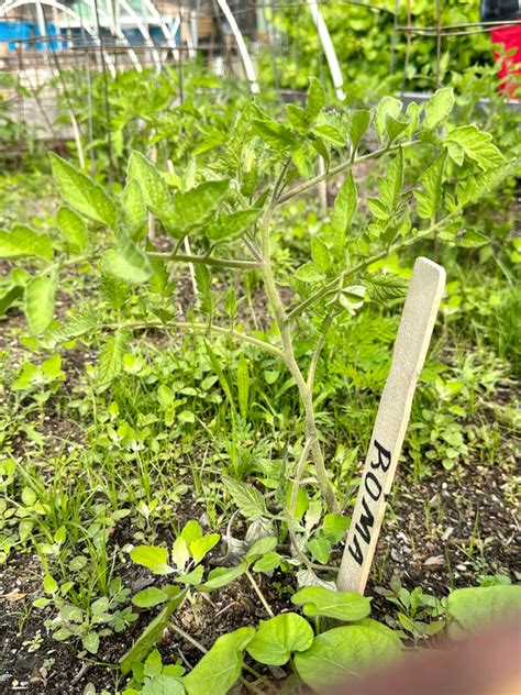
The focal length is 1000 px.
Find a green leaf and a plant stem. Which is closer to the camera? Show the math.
Green leaf: pixel (344, 654), depth ≈ 68.6 cm
Plant stem: pixel (290, 354), depth ≈ 75.6 cm
Depths: 68.6 < 75.6
Closer: green leaf
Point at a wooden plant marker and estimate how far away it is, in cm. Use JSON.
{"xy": [392, 420], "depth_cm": 72.1}
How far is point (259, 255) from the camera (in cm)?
72.9
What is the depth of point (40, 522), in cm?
89.3
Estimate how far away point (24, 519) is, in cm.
92.6
